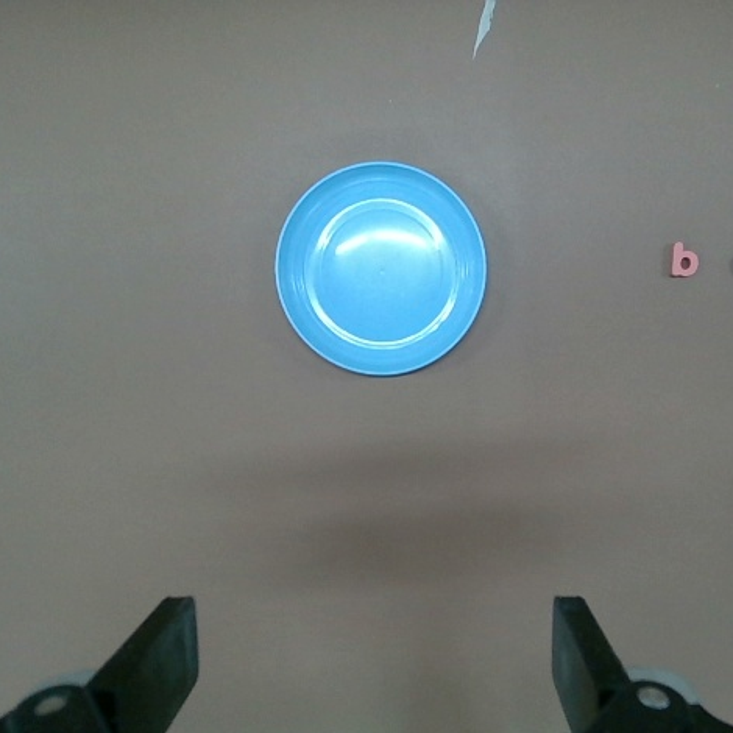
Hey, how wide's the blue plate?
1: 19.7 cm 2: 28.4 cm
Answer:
1
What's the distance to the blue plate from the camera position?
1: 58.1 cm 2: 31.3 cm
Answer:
1
